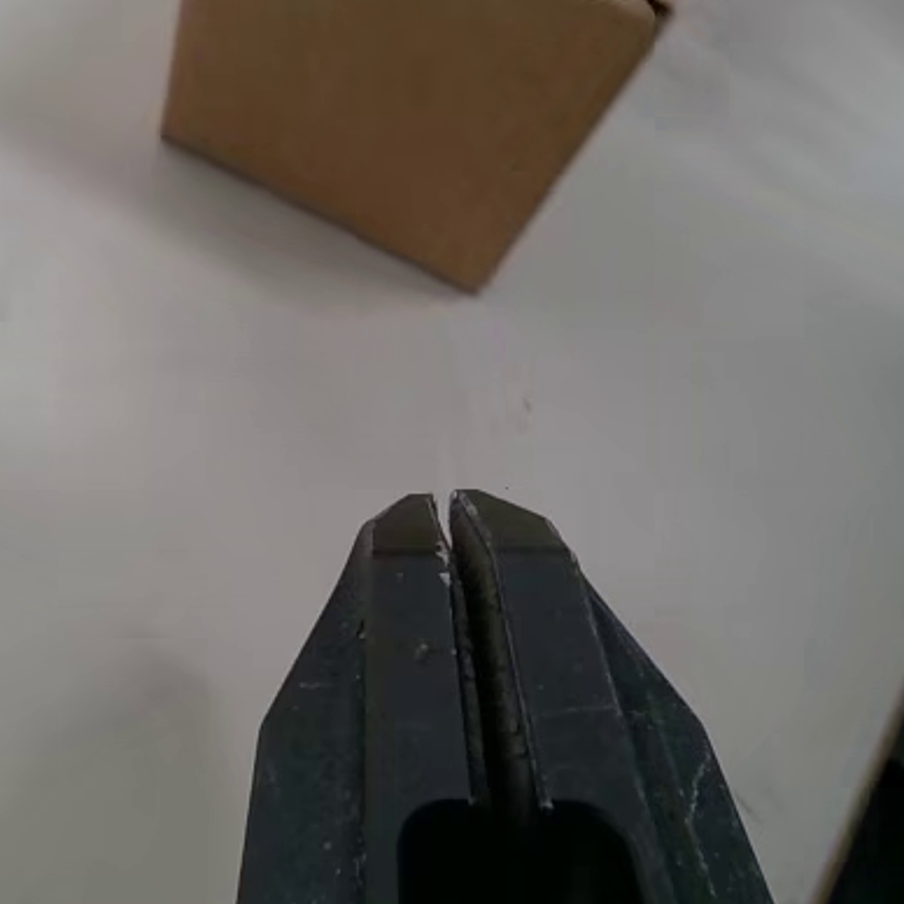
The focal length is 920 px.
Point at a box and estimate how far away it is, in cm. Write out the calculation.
Position in the image: (399, 57)
Edge pixels: (168, 90), (620, 90)
Span in the image = 620 - 168 = 452 px
True span: about 7.4 cm
Distance from the camera = focal length * true span / span in the image = 920 * 7.4 / 452 = 15.1 cm
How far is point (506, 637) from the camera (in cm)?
6.9
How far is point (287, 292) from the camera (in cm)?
16.3
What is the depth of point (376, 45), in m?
0.138
